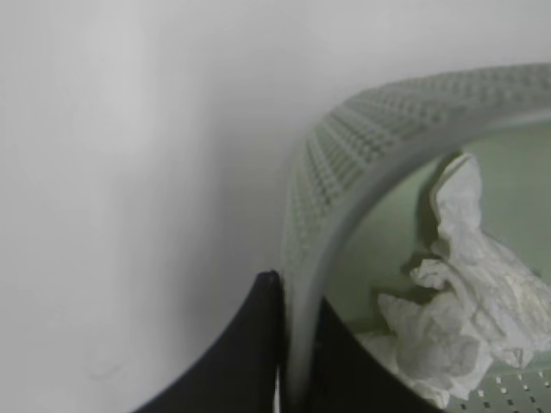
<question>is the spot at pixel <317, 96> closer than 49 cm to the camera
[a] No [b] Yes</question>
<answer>[b]</answer>
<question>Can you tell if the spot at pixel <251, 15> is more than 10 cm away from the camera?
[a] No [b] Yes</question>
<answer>[b]</answer>
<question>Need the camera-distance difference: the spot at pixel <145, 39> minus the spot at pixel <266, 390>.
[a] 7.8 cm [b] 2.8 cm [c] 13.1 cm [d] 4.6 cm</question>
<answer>[c]</answer>
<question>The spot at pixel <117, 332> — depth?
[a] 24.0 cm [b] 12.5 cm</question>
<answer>[a]</answer>
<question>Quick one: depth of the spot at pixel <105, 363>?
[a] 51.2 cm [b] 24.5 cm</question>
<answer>[b]</answer>
